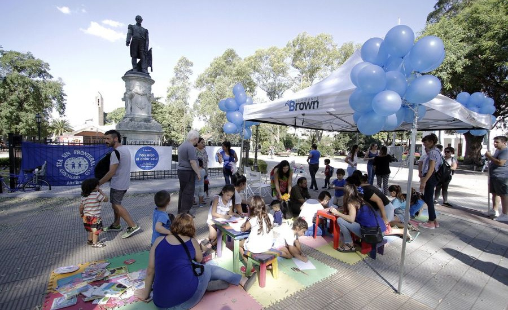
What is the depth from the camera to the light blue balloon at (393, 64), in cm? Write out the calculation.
Opposite edges: (384, 64), (401, 64)
Actual span across the view ≈ 25.8 cm
Apparent span = 401 − 384 = 17 px
Focal length ≈ 240 px
Distance from the camera = focal length × actual span / apparent span = 240 × 25.8 / 17 = 364.2 cm
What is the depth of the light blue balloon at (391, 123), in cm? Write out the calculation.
Opposite edges: (390, 114), (390, 130)
Actual span across the view ≈ 25.9 cm
Apparent span = 130 − 114 = 16 px
Distance from the camera = focal length × actual span / apparent span = 240 × 25.9 / 16 = 388.5 cm
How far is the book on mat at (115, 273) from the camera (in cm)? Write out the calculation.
Opposite edges: (106, 277), (128, 271)
Actual span across the view ≈ 29.5 cm
Apparent span = √((128 − 106)² + (277 − 271)²) = 23 px
Distance from the camera = focal length × actual span / apparent span = 240 × 29.5 / 23 = 307.8 cm
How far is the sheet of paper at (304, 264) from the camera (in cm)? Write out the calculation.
Opposite edges: (292, 258), (316, 268)
Actual span across the view ≈ 36.6 cm
Apparent span = √((316 − 292)² + (268 − 258)²) = 26 px
Distance from the camera = focal length × actual span / apparent span = 240 × 36.6 / 26 = 337.8 cm
